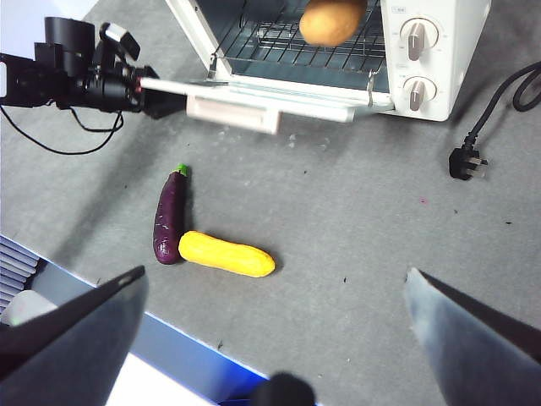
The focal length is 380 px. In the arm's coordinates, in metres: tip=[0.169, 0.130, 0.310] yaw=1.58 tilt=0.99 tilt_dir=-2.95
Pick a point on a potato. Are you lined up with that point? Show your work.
Potato: pixel (334, 20)
Where the gripper would land if lowered vertically: (355, 397)
Offset right in the picture ≈ 0.031 m, ignoring height (the point only appears left of the landing spot because of the viewpoint)
Offset up in the picture ≈ 0.310 m
Picture right, in the arm's axes = (cos(yaw), sin(yaw)) = (cos(1.58), sin(1.58)) = (-0.009, 1.000)
Picture up, in the arm's axes = (-sin(yaw), cos(yaw)) = (-1.000, -0.009)
Move = offset right × picture right + offset up × picture up = 0.031 × (-0.009, 1.000) + 0.310 × (-1.000, -0.009) = (-0.310, 0.028) m
Target = tip + move = (0.169, 0.130) + (-0.310, 0.028) = (-0.141, 0.158) m
Distance to move = √((-0.310)² + 0.028²) = 0.311 m
Lined up (within 0.02 m)? 0.311 ≥ 0.02, so no
